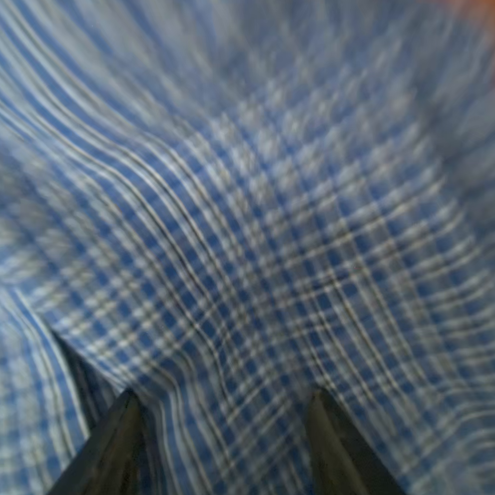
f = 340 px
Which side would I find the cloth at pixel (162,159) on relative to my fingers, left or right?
left
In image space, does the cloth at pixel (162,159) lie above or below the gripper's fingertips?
above
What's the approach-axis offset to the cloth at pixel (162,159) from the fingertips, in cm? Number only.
2.4
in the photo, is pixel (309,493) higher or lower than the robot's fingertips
lower
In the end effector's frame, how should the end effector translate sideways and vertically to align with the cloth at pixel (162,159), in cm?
left by 1.7, up by 6.0
